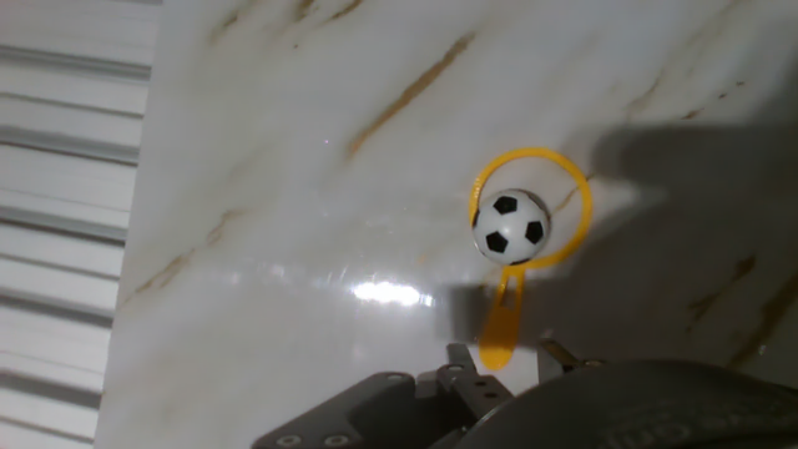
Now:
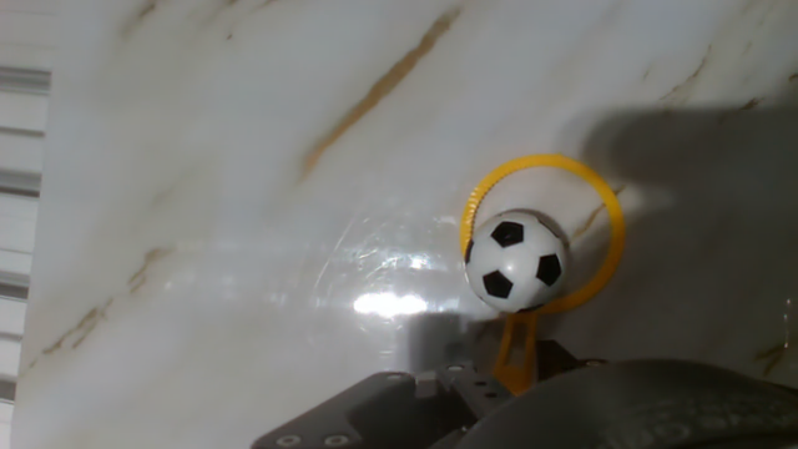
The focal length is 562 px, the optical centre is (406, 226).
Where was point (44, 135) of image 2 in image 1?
[143, 117]
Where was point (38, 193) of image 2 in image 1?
[136, 164]
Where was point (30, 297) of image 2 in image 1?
[127, 244]
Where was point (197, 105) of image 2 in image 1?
[267, 99]
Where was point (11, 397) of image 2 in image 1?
[109, 327]
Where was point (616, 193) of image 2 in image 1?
[587, 179]
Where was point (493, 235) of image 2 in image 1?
[494, 205]
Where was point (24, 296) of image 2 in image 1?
[121, 244]
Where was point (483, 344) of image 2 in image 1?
[482, 291]
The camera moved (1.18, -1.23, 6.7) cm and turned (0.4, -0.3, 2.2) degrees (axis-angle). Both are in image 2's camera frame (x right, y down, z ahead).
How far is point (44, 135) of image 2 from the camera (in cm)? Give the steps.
Same point in image 1: (143, 117)
Lens distortion: small
Without the rotation = (143, 117) rotated by (-0.4, 0.3, -2.2) degrees = (143, 131)
Parallax in x = 143 - 44 = 99 px
Pixels from centre = 143 - 406 = -263 px
Depth = (focal length * move right - pixels from centre * move ahead) / parallax = (562 * 1.18 - (-263) * 6.7) / 99 = (663.16 - (-1762.1)) / 99 = 2425.26 / 99 = 24.5 cm
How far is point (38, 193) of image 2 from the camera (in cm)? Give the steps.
Same point in image 1: (136, 164)
Lens distortion: small
Without the rotation = (136, 164) rotated by (-0.4, 0.3, -2.2) degrees = (138, 178)
Parallax in x = 138 - 38 = 100 px
Pixels from centre = 138 - 406 = -268 px
Depth = (focal length * move right - pixels from centre * move ahead) / parallax = (562 * 1.18 - (-268) * 6.7) / 100 = (663.16 - (-1795.6)) / 100 = 2458.76 / 100 = 24.6 cm
